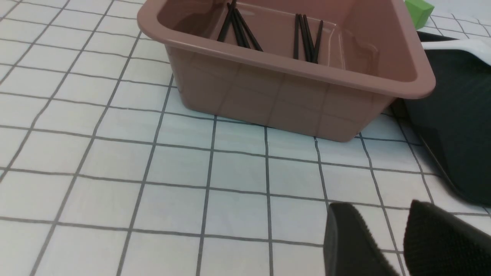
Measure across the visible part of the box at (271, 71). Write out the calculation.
Real span ≈ 19.4 cm
Endpoints: (172, 71), (432, 71)
Span in the image = 432 - 172 = 260 px
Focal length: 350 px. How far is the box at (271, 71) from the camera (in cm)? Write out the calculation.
Depth = focal length × real span / span in the image = 350 × 19.4 / 260 = 26.1 cm
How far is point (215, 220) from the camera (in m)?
0.24
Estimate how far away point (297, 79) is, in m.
0.25
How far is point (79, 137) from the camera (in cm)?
26.9
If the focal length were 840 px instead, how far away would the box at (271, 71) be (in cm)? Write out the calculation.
Depth = focal length × real span / span in the image = 840 × 19.4 / 260 = 62.7 cm
